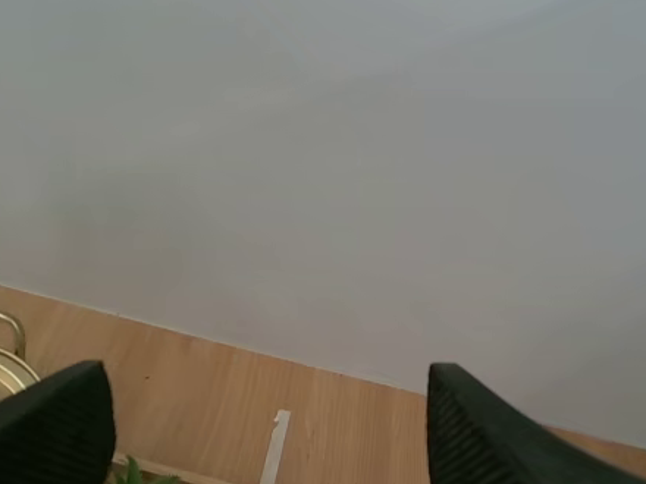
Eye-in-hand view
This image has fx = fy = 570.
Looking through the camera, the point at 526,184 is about 41.1 cm away.
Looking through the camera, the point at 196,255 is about 50.7 cm away.
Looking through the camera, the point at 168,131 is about 43.0 cm away.
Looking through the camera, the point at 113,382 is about 52.0 cm away.
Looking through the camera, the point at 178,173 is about 45.3 cm away.
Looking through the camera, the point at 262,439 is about 50.6 cm away.
